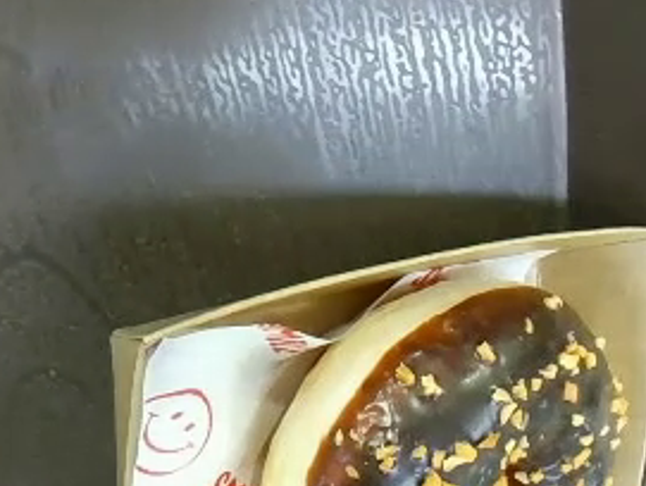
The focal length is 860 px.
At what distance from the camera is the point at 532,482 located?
17.0cm

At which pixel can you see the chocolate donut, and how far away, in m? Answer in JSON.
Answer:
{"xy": [456, 484], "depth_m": 0.157}

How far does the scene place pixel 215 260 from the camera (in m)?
0.204

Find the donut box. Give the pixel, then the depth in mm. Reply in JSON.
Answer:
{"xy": [182, 430], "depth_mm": 152}

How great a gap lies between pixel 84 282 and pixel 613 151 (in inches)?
5.14

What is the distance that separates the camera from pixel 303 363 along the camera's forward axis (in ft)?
0.531

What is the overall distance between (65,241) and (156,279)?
24 mm

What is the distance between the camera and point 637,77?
0.614 feet

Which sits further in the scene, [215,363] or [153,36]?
[153,36]

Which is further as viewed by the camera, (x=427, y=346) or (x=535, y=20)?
(x=535, y=20)

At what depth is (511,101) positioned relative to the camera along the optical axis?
0.204 m

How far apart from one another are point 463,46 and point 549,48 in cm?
2.2

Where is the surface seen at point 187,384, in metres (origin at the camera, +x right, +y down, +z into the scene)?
(-0.024, 0.025, 0.150)

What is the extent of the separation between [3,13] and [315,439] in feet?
0.387

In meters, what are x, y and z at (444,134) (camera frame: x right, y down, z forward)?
(0.029, -0.026, 0.204)

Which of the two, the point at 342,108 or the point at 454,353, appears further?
the point at 342,108

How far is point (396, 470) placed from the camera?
0.150 metres

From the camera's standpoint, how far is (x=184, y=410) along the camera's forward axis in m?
0.151

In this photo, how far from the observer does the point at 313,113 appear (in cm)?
19.8
